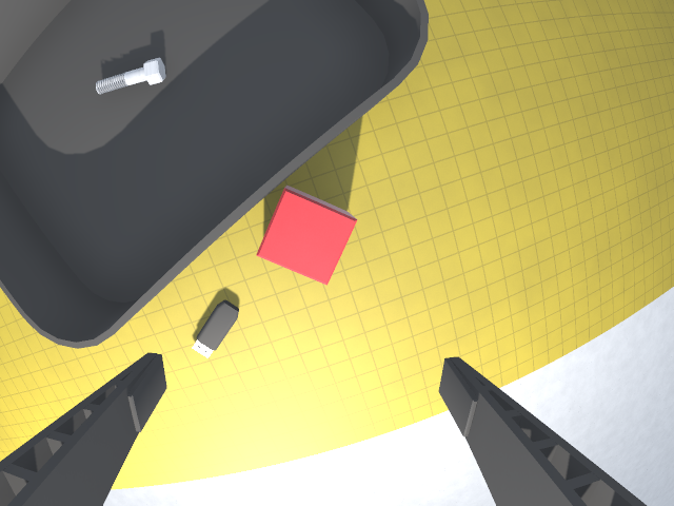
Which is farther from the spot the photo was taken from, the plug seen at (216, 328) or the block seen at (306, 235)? the plug
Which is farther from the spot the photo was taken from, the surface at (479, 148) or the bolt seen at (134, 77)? the surface at (479, 148)
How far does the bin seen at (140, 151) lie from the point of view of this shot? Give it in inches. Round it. 9in from the camera.
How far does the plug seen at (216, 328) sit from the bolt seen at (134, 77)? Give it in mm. 181mm or so.
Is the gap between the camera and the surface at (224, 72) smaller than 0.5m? Yes.
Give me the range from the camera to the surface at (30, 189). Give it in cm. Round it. Around 22cm.
